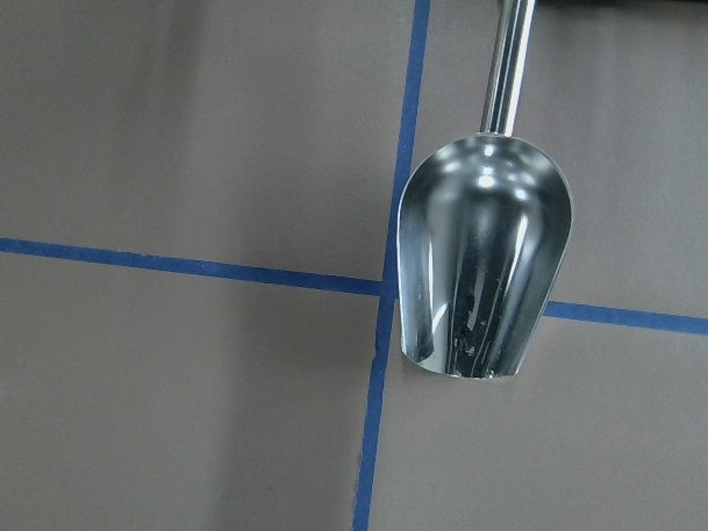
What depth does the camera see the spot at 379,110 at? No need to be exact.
36 cm
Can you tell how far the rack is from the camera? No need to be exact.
I can't spot any rack.
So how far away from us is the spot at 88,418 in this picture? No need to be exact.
37 cm
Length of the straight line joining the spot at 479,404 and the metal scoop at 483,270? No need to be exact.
9 cm
